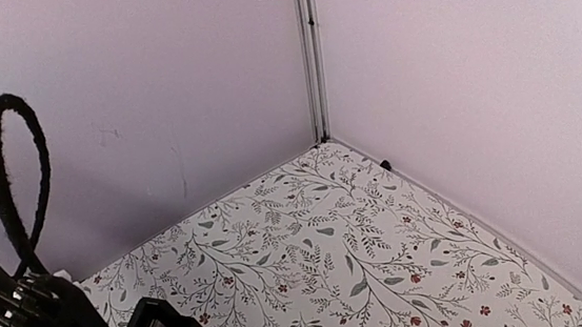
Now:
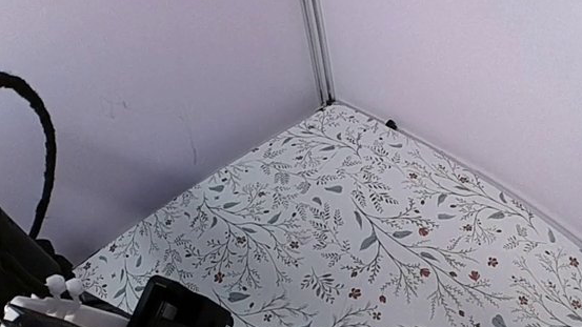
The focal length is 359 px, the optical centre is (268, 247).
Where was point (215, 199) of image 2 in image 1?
[203, 235]
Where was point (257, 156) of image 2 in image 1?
[248, 192]
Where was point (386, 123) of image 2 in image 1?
[381, 164]
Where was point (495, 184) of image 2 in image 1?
[489, 229]
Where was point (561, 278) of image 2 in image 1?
[554, 326]
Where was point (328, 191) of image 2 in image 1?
[320, 233]
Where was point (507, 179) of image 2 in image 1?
[502, 224]
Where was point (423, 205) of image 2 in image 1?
[416, 251]
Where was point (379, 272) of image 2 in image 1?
[369, 320]
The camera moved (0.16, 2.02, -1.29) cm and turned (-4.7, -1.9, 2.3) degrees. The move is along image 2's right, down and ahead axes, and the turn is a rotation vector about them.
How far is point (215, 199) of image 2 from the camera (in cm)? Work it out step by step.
In image 1: (203, 235)
Lens distortion: small
Without the rotation = (203, 235) rotated by (4.7, 1.9, -2.3) degrees = (214, 208)
Shift in y = 208 - 199 = 9 px, too small to triangulate
Depth: about 66.7 cm
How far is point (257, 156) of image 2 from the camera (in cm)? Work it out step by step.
In image 1: (248, 192)
Lens distortion: small
Without the rotation = (248, 192) rotated by (4.7, 1.9, -2.3) degrees = (257, 162)
Shift in y = 162 - 156 = 6 px, too small to triangulate
Depth: about 72.4 cm
